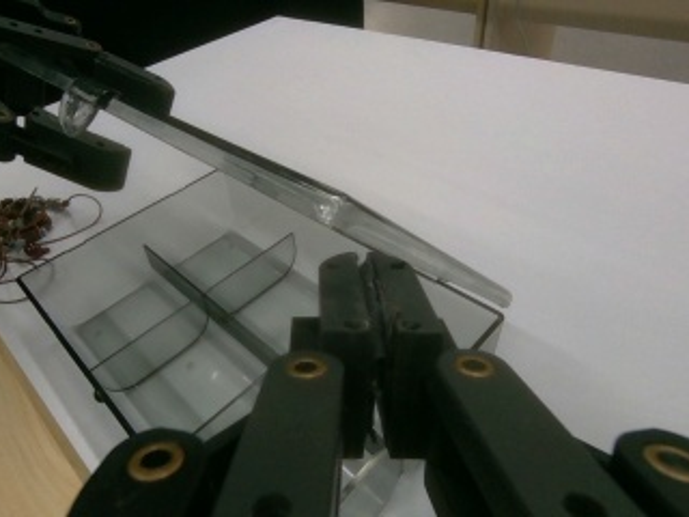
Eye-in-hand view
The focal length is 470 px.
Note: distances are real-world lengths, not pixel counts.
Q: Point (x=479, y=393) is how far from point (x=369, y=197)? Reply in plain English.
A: Measured point to point, point (x=369, y=197) and point (x=479, y=393) are 0.251 m apart.
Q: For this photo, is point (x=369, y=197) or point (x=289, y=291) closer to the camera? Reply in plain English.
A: Of point (x=369, y=197) and point (x=289, y=291), the one in front from the camera's view is point (x=289, y=291).
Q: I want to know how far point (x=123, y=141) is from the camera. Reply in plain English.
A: As far as I can tell, point (x=123, y=141) is 0.393 m from the camera.
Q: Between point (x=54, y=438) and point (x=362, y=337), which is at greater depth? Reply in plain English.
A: Of the two, point (x=54, y=438) and point (x=362, y=337), the farther is point (x=54, y=438).
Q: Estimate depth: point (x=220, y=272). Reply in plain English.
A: Seen from the camera, point (x=220, y=272) lies at a depth of 0.260 m.
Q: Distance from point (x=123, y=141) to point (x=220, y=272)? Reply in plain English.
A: The straight-line distance between point (x=220, y=272) and point (x=123, y=141) is 0.211 m.
